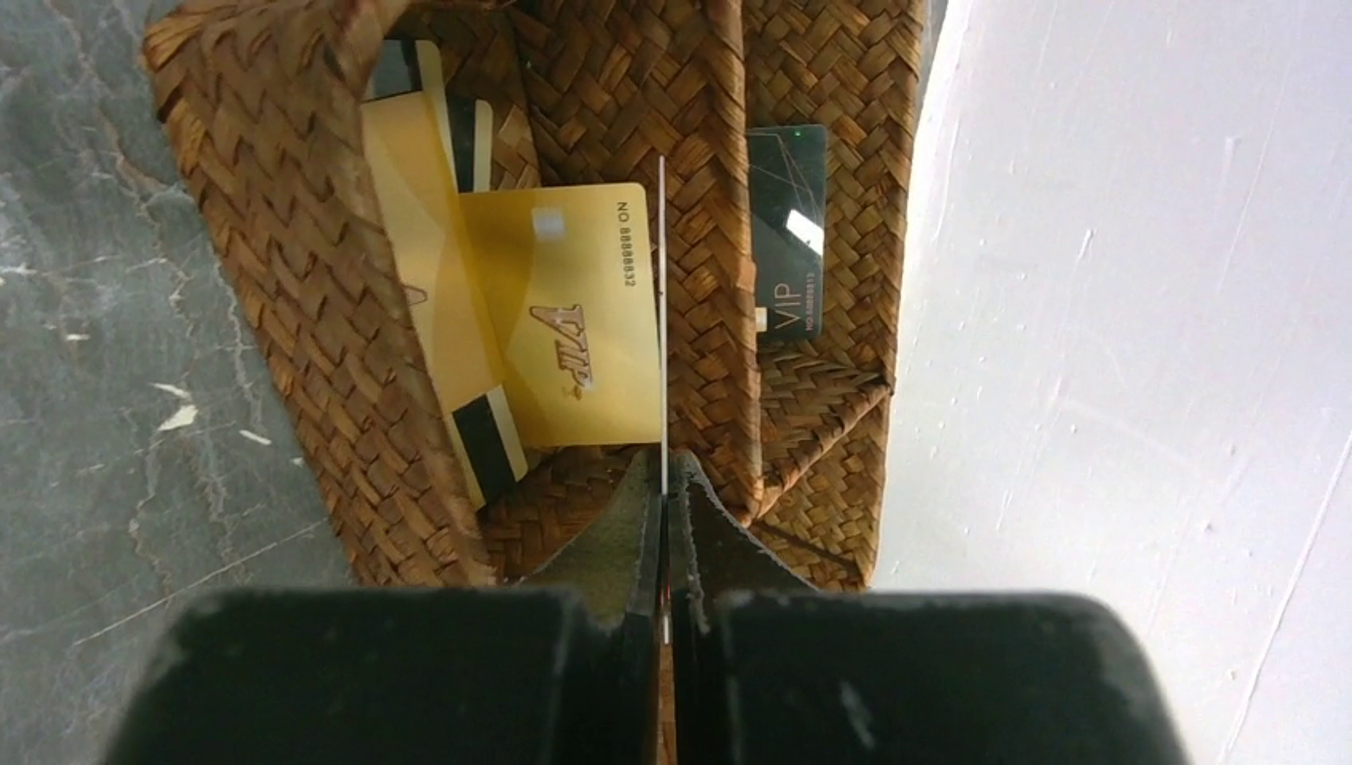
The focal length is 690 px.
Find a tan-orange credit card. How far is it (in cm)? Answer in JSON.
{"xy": [560, 247], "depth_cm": 19.4}
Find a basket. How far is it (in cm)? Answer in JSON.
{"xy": [622, 83], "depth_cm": 17.7}
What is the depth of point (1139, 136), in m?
0.37
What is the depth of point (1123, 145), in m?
0.38
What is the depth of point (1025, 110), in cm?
40.4
